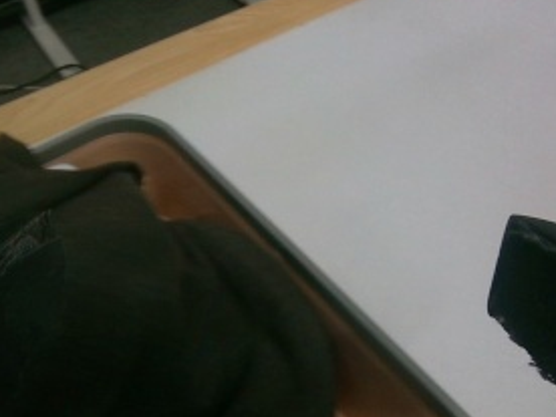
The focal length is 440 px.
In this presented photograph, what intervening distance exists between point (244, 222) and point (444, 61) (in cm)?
28.3

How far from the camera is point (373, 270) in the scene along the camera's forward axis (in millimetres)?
307

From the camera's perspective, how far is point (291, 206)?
33.5 centimetres

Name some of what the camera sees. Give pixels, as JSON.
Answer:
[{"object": "garment", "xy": [57, 311]}]

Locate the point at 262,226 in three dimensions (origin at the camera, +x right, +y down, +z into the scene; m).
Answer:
(-0.012, 0.013, 0.322)

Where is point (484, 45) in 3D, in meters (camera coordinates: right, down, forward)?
(0.215, -0.171, 0.482)

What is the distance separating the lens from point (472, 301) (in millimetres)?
299

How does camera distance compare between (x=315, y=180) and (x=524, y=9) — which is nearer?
(x=315, y=180)

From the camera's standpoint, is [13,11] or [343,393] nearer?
[343,393]

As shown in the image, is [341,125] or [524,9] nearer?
[341,125]

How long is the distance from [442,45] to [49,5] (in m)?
1.608

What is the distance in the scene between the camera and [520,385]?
268 millimetres

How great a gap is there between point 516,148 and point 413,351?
0.709ft

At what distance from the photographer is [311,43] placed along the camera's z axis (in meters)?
0.467

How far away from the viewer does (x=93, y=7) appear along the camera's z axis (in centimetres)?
158.9

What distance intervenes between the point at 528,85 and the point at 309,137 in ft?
0.754

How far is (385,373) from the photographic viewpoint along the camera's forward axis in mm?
264

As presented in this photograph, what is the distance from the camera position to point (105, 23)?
152.9cm
